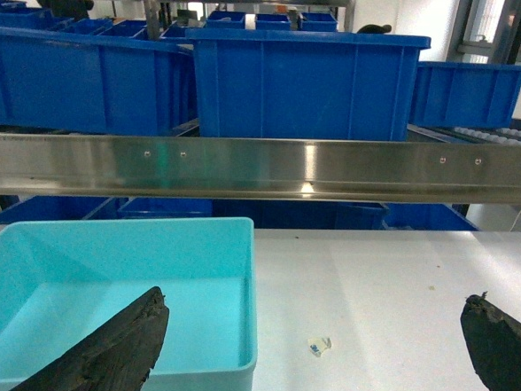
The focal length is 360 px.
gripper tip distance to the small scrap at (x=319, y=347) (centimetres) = 34.7
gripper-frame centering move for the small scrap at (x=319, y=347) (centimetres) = right by 3.1 / down by 27.4
